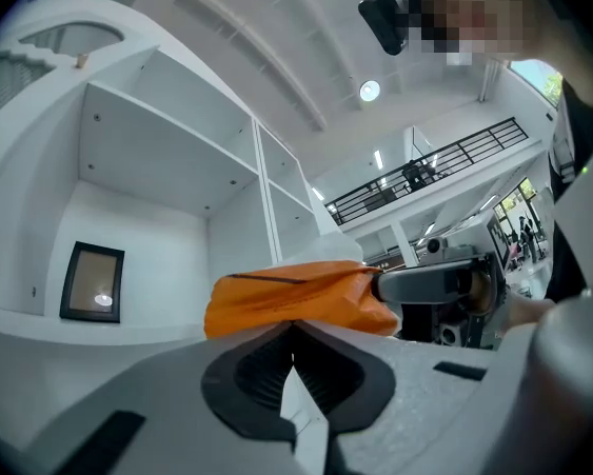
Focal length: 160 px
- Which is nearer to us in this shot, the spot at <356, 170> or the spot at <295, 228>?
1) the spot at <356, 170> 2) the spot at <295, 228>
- 2
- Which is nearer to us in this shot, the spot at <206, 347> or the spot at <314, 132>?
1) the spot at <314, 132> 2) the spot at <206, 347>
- 2
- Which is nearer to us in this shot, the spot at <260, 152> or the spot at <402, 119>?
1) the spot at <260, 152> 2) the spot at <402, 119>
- 1
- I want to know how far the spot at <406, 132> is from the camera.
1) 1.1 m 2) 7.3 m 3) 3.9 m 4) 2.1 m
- 3
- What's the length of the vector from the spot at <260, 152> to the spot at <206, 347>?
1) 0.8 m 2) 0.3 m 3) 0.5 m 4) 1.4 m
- 3
